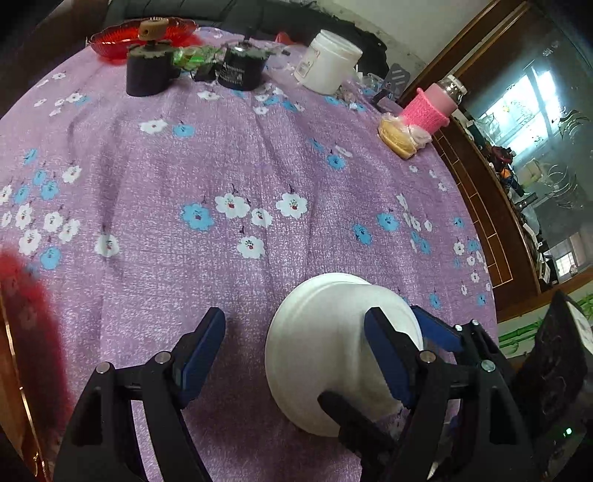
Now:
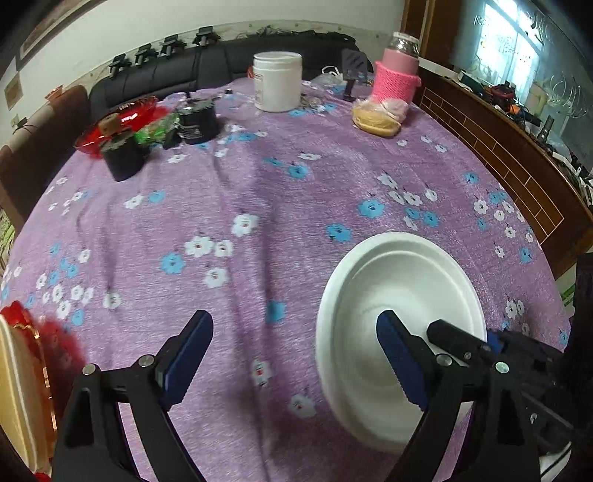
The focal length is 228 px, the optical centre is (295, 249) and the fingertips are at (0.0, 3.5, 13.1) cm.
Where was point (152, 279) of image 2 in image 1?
[168, 229]
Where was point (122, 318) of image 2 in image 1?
[120, 272]
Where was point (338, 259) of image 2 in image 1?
[361, 259]
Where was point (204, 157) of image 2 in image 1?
[242, 106]
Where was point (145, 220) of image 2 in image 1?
[165, 152]
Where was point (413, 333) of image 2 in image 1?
[398, 330]
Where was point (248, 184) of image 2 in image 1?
[295, 159]
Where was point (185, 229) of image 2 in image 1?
[216, 181]
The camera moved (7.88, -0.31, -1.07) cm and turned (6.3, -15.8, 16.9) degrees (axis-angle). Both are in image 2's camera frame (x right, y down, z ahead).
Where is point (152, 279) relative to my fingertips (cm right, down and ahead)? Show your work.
In image 1: (168, 229)
Lens distortion: too large to triangulate
Depth by eye ~ 16.7 cm
Right of the camera ~ -12.2 cm
Down from the camera ~ 2.5 cm
Offset = (right, down, depth) - fingertips = (-12.2, 2.5, 16.7) - (0.0, 3.5, 13.1) = (-12.2, -1.0, 3.6) cm
Would closing now pinch that exact spot? no
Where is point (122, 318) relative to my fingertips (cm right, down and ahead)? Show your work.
In image 1: (120, 272)
Lens distortion: too large to triangulate
Depth by eye ~ 14.4 cm
Right of the camera ~ -14.5 cm
Down from the camera ~ 5.8 cm
Offset = (right, down, depth) - fingertips = (-14.5, 5.8, 14.4) - (0.0, 3.5, 13.1) = (-14.5, 2.3, 1.3) cm
Would closing now pinch that exact spot? no
